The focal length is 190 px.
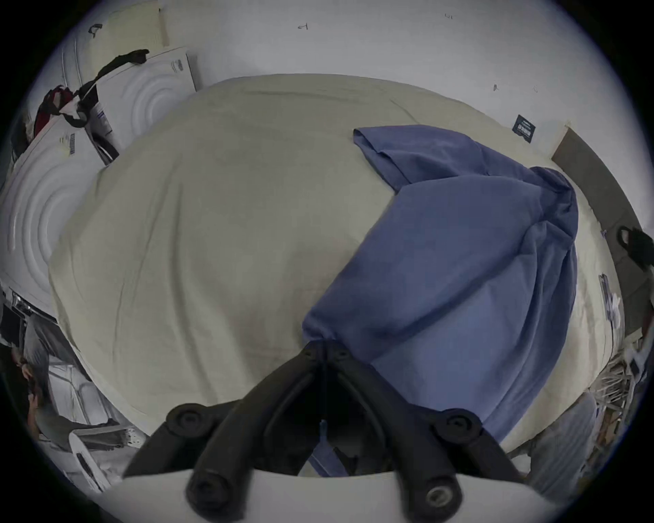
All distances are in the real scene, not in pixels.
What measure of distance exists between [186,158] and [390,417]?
359 mm

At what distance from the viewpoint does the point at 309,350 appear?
0.320 feet

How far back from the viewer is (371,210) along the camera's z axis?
0.166 m

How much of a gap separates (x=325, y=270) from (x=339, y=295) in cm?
2.3

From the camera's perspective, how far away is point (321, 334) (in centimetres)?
11.7

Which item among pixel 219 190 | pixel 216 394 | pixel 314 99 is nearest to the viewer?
pixel 216 394

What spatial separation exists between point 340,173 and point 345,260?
10.2 cm

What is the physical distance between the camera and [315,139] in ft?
0.726

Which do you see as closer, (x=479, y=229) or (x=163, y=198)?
(x=479, y=229)

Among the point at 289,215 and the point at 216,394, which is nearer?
the point at 216,394

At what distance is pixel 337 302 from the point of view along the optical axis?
4.85 inches

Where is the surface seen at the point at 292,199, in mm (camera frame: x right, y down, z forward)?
(-32, -58, 170)

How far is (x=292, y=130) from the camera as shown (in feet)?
0.770

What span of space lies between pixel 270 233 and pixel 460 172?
207 mm

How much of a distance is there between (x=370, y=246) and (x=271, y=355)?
0.104 metres

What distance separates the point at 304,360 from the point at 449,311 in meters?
0.110

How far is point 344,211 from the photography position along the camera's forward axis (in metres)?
0.164

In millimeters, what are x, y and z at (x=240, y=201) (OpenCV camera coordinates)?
(-84, -59, 170)

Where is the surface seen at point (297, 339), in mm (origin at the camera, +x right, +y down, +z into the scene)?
(-19, 50, 118)

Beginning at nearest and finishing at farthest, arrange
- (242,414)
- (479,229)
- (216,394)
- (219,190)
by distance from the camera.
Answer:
(242,414) < (216,394) < (479,229) < (219,190)

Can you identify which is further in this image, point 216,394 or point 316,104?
point 316,104

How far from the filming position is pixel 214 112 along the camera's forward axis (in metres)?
0.312

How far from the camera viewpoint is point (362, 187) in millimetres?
179
